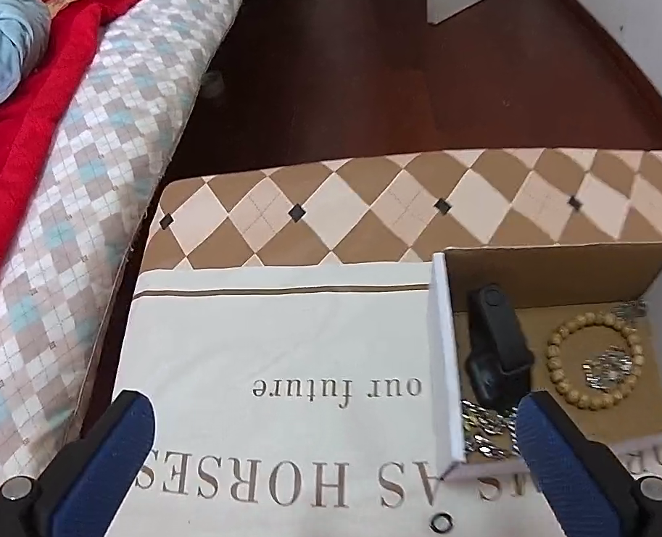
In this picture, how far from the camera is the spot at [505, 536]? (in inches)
8.5 in or so.

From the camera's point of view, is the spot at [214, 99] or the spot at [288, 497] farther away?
The spot at [214, 99] lies farther out.

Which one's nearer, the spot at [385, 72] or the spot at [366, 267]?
It's the spot at [366, 267].

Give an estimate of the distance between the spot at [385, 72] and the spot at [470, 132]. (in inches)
Close to 14.4 in.

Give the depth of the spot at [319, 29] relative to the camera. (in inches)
Close to 57.8 in.

